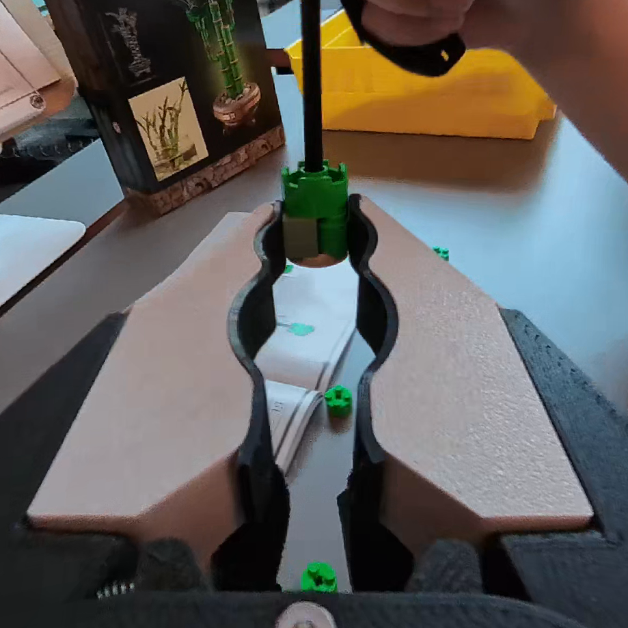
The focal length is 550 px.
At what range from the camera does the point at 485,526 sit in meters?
0.066

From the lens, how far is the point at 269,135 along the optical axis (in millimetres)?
618

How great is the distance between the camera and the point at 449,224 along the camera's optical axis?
46.8 centimetres

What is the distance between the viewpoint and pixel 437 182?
1.720ft

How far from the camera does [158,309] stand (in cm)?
9.7

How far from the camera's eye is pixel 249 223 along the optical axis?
0.397 ft

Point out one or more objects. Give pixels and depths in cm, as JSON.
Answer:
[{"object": "open instruction booklet", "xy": [308, 350], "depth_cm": 37.6}, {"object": "dark set box", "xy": [162, 52], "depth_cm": 48.7}]

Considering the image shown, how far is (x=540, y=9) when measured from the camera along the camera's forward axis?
0.224 m

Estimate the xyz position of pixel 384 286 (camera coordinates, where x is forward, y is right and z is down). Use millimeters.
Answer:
(101, 13, -6)

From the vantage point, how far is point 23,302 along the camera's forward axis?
475 millimetres
